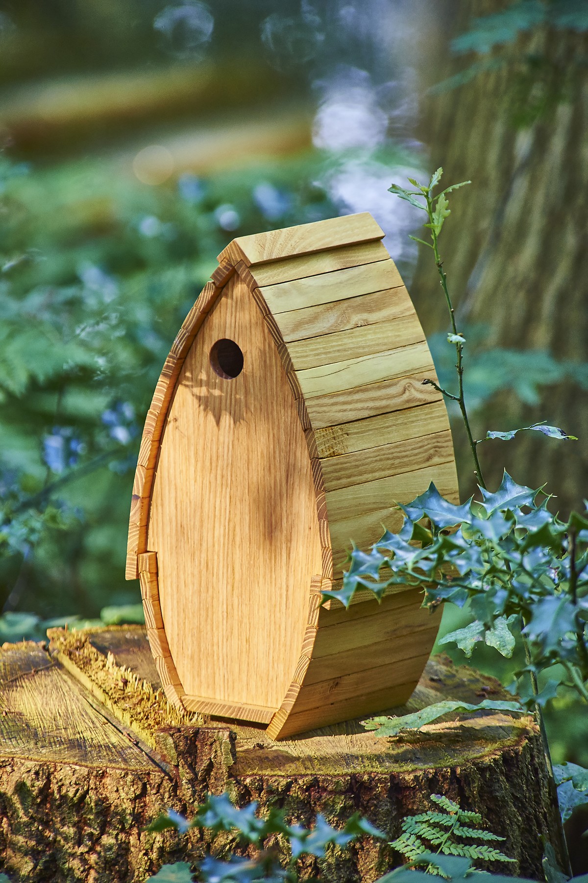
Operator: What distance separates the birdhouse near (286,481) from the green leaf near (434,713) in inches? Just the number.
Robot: 6.8
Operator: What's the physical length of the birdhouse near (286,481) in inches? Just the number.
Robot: 13.1
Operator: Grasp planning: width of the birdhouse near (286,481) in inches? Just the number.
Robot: 8.2
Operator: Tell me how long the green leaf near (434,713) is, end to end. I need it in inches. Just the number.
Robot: 3.9
